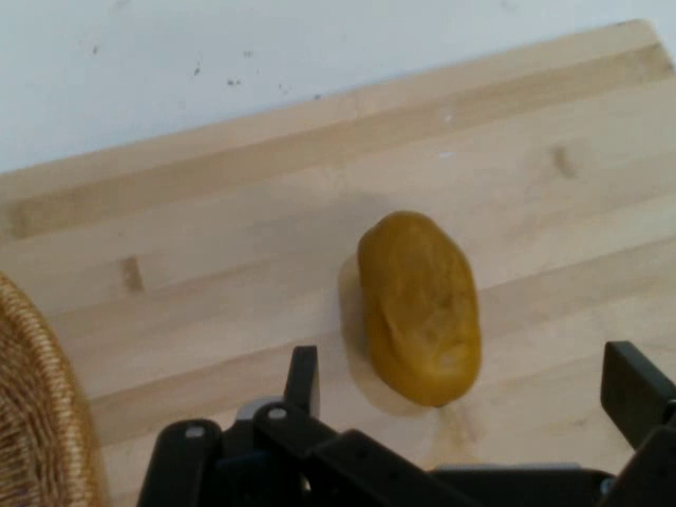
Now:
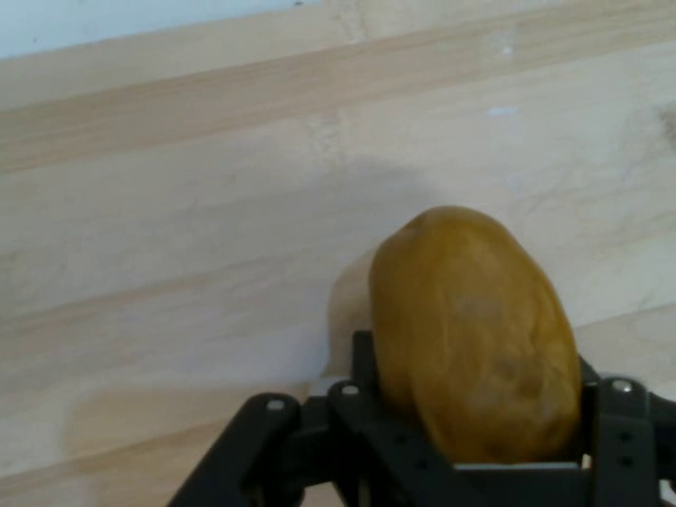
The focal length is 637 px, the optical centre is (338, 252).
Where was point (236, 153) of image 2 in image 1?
[281, 190]
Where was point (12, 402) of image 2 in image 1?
[156, 338]
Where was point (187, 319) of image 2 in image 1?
[255, 288]
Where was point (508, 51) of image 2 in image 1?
[451, 118]
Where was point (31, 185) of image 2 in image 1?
[161, 214]
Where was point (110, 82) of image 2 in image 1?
[204, 152]
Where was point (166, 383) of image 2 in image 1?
[244, 325]
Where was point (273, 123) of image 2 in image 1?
[303, 170]
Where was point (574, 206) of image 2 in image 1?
[494, 212]
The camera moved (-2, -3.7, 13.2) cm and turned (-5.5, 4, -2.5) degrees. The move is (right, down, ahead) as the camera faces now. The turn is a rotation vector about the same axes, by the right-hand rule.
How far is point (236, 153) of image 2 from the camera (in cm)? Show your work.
In image 1: (281, 190)
Lens distortion: small
Without the rotation = (281, 190) rotated by (5.5, -4, 2.5) degrees = (239, 123)
Parallax in y = 123 - 153 = -30 px
Pixels from centre = 123 - 252 = -129 px
Depth = (focal length * move down - pixels from centre * move ahead) / parallax = (637 * (-3.7) - (-129) * 13.2) / (-30) = (-2356.9 - (-1702.8)) / (-30) = -654.1 / (-30) = 21.8 cm
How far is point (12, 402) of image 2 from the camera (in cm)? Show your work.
In image 1: (156, 338)
Lens distortion: small
Without the rotation = (156, 338) rotated by (5.5, -4, 2.5) degrees = (106, 269)
Parallax in y = 269 - 402 = -133 px
Pixels from centre = 269 - 252 = 17 px
Depth = (focal length * move down - pixels from centre * move ahead) / parallax = (637 * (-3.7) - 17 * 13.2) / (-133) = (-2356.9 - 224.4) / (-133) = -2581.3 / (-133) = 19.4 cm
